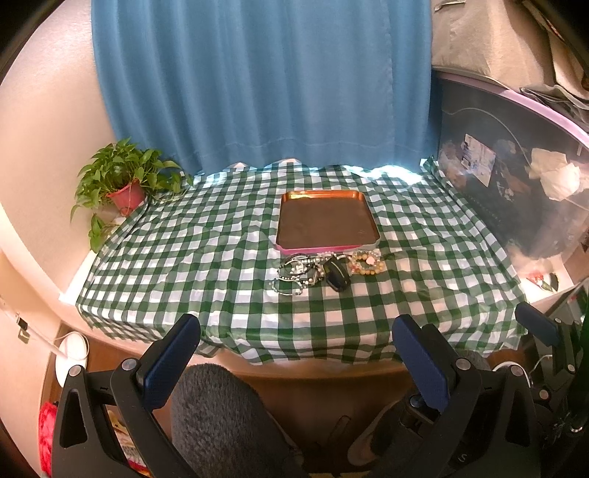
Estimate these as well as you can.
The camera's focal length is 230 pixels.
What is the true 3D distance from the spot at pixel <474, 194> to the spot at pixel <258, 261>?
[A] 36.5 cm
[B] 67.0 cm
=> [B]
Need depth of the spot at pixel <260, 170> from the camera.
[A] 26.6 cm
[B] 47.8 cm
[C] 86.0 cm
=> [C]
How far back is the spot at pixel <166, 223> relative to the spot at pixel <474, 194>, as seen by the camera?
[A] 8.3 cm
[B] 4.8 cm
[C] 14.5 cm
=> [C]
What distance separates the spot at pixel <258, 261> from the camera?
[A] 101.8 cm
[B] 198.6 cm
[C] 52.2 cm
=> [C]
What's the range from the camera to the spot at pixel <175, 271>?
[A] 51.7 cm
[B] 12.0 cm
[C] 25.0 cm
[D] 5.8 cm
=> [A]
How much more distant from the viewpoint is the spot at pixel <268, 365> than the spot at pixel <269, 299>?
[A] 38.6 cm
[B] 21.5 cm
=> [B]
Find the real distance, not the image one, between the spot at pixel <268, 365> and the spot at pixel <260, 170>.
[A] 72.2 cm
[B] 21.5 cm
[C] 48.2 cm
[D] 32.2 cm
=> [A]
